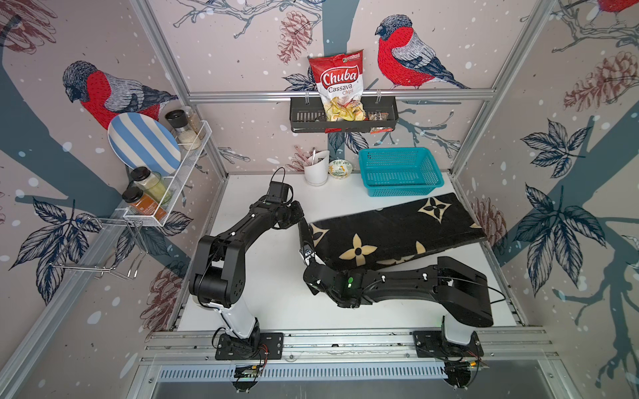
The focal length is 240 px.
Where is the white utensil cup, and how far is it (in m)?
(316, 168), 1.094 m
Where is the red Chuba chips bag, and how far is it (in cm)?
(338, 78), 81.1 cm
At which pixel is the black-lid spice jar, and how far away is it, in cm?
(177, 119), 79.6 cm
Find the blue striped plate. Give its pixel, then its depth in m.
(137, 140), 0.715 m
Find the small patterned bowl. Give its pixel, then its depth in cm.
(338, 169), 123.5 cm
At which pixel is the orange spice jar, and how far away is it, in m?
(140, 202), 0.613 m
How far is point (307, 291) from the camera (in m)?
0.729
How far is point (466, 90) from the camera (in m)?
0.968
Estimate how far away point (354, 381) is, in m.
0.697
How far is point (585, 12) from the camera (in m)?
0.632
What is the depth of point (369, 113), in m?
0.948
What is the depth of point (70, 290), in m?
0.503
